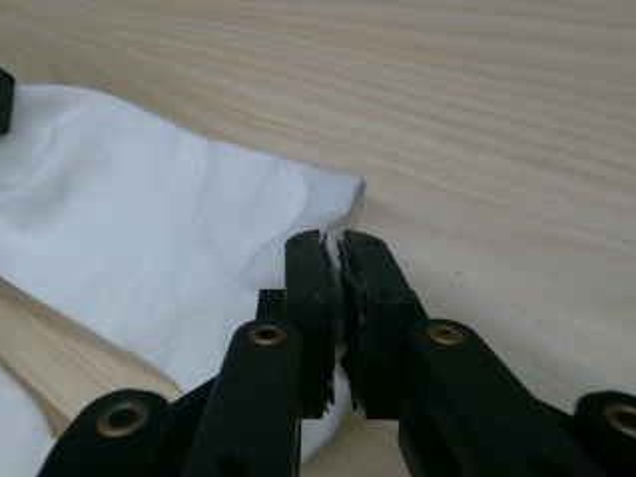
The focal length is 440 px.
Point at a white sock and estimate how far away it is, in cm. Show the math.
Location: (132, 216)
Endpoints: (92, 328), (161, 117)
Apparent span = sqrt((161 - 92)^2 + (328 - 117)^2) = 222 px
Real span: about 8.4 cm
Distance from the camera = focal length * real span / apparent span = 440 * 8.4 / 222 = 16.6 cm
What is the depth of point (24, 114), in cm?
17.2
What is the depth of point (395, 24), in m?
0.200
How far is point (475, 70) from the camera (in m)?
0.177
